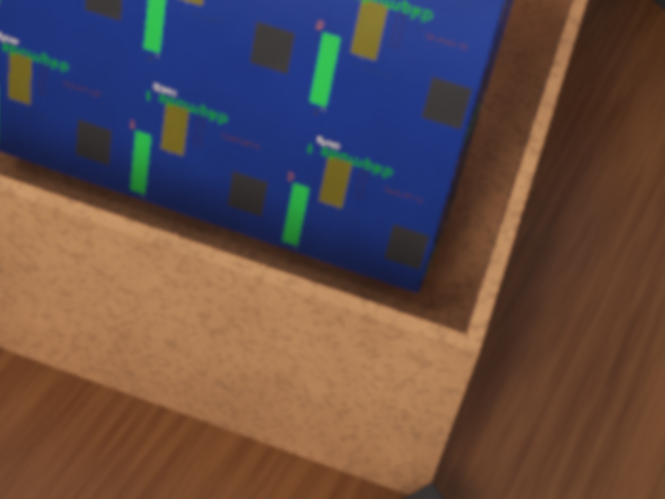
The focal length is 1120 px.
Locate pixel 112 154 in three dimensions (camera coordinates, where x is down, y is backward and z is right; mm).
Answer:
(-42, -500, -97)

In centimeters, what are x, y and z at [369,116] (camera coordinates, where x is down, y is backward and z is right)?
(-5.3, -45.0, 1.5)

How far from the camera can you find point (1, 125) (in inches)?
20.05

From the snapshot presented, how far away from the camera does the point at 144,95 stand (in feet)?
1.56

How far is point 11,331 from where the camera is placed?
18.54 inches

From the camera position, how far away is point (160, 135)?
0.49 meters

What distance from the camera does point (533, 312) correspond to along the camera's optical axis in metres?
0.52

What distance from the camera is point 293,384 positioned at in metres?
0.42

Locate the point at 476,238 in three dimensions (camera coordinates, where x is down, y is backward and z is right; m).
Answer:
(-0.005, -0.536, 0.069)

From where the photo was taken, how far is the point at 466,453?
0.48 m

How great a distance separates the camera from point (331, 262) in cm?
49.8

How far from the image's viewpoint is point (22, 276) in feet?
1.41
